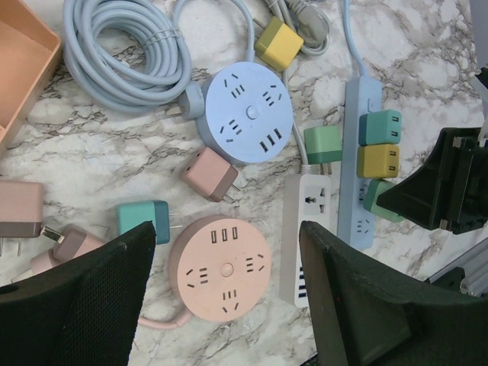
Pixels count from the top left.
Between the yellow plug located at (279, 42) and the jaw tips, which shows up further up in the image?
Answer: The yellow plug located at (279, 42) is further up in the image.
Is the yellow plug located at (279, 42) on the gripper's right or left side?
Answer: Confirmed: right.
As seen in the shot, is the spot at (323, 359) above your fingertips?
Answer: No.
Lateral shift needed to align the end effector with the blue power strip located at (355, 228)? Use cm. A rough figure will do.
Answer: 16 cm to the right, approximately.
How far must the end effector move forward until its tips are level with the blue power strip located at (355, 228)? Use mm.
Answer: Roughly 153 mm ahead of the tips.
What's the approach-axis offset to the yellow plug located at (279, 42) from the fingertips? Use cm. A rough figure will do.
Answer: Something like 28 cm.
